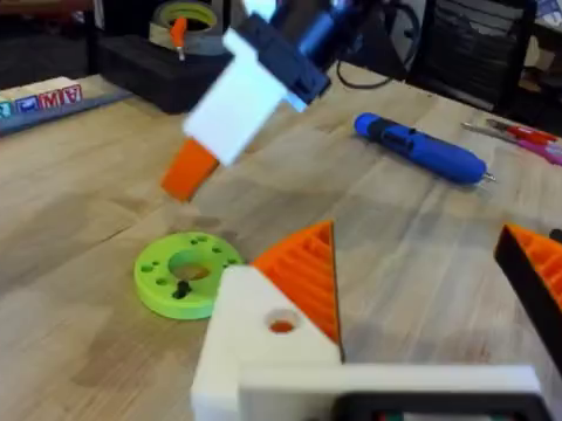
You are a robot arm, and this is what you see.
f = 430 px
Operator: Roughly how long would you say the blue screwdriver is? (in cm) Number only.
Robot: 20.6
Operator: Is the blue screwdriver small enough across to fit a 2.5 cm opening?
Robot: no
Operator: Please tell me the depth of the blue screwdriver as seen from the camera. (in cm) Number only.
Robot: 60.9
